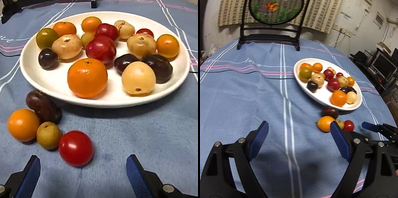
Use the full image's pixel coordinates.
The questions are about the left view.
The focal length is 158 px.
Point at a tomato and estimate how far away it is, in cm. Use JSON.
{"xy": [76, 148], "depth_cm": 13.3}
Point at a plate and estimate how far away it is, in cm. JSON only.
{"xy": [45, 77], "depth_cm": 20.9}
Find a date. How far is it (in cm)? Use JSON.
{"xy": [43, 107], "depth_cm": 15.3}
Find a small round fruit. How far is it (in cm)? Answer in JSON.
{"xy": [48, 135], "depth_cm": 14.4}
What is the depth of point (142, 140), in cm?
15.0
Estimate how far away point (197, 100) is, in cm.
16.7
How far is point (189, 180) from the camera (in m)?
0.119
